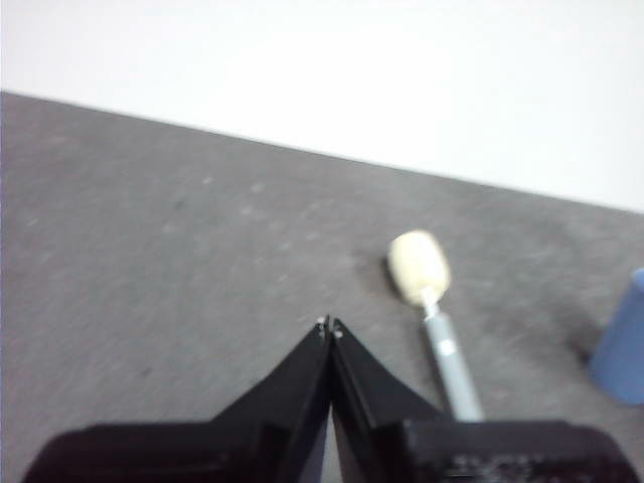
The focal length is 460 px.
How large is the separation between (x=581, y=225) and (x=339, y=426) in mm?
867

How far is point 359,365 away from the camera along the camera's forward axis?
0.10m

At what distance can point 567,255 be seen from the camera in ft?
2.29

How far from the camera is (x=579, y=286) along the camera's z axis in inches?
24.15

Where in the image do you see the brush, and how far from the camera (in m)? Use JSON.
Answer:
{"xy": [433, 303], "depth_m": 0.428}

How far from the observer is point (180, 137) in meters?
0.69

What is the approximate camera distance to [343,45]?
0.71 m

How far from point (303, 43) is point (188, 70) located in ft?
0.58

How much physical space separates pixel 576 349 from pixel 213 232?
395mm

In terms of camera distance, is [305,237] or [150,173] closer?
[305,237]

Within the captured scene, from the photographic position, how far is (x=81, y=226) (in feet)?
1.40

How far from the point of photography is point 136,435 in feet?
0.18

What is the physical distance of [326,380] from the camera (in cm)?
11.4

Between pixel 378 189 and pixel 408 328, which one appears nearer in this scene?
pixel 408 328

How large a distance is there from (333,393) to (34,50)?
0.73 meters

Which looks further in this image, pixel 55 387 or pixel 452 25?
pixel 452 25

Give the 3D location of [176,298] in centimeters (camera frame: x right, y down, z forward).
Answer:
(-12.5, 4.6, 37.5)

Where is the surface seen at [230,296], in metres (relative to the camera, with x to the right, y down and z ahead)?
(-0.086, 0.047, 0.397)
